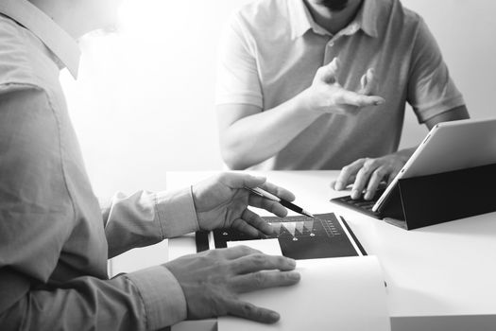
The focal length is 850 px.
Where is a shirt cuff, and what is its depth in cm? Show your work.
Location: (176, 213)
Edges: (172, 191), (179, 235)
Size in the image = √((179 - 172)² + (235 - 191)²) = 45 px
Actual size ≈ 7.4 cm
Depth = focal length × actual size / size in the image = 850 × 7.4 / 45 = 139.8 cm
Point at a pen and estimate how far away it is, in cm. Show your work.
Location: (279, 200)
Edges: (245, 186), (315, 217)
Size in the image = √((315 - 245)² + (217 - 186)²) = 77 px
Actual size ≈ 13.2 cm
Depth = focal length × actual size / size in the image = 850 × 13.2 / 77 = 145.7 cm
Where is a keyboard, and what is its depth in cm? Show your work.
Location: (361, 204)
Edges: (331, 200), (381, 214)
Size in the image = √((381 - 331)² + (214 - 200)²) = 52 px
Actual size ≈ 9.6 cm
Depth = focal length × actual size / size in the image = 850 × 9.6 / 52 = 156.9 cm
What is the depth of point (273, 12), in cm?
211.4
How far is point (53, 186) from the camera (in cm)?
110.6
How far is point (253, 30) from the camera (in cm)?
208.2
